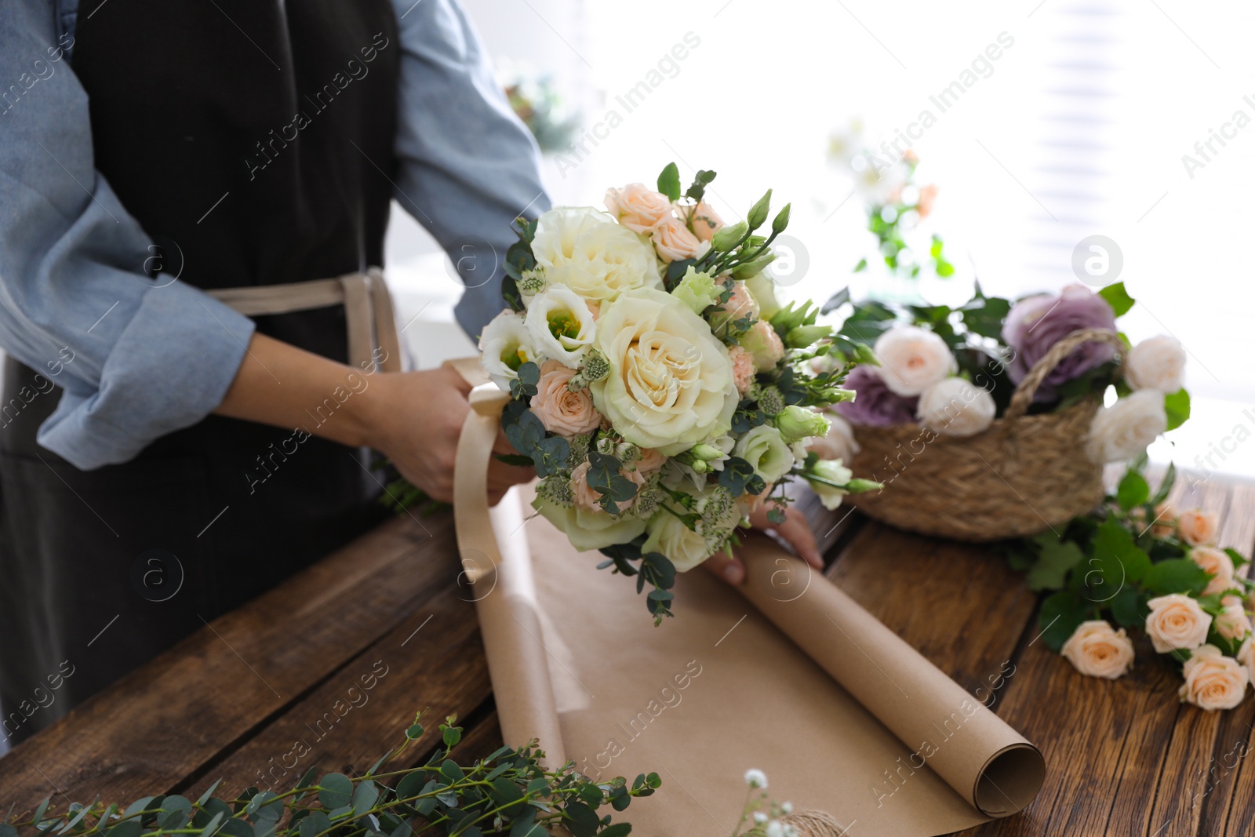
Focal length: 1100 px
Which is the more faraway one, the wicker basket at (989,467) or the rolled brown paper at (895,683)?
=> wicker basket
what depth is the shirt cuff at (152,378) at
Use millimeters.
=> 790
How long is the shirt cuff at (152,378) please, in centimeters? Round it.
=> 16
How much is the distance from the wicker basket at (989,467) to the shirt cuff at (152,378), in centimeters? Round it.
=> 67
